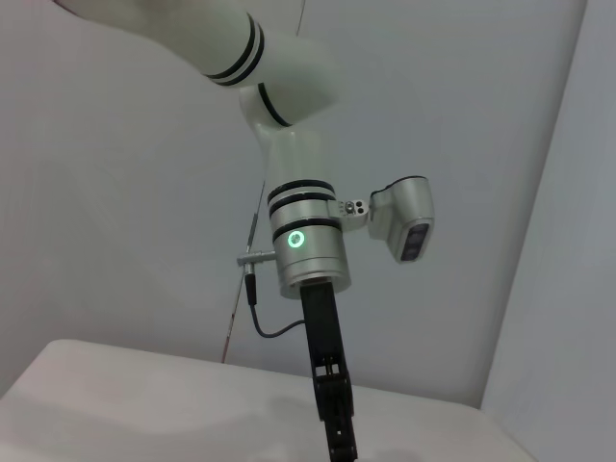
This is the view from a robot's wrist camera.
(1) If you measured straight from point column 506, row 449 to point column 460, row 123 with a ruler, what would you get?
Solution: 412 mm.
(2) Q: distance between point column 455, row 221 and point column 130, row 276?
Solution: 436 mm.
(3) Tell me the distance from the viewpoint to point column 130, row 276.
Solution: 760 mm.
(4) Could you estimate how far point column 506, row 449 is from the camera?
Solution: 720 mm.
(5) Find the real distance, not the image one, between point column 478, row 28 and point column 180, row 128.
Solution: 397 mm.
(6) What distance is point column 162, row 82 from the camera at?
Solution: 719 mm.
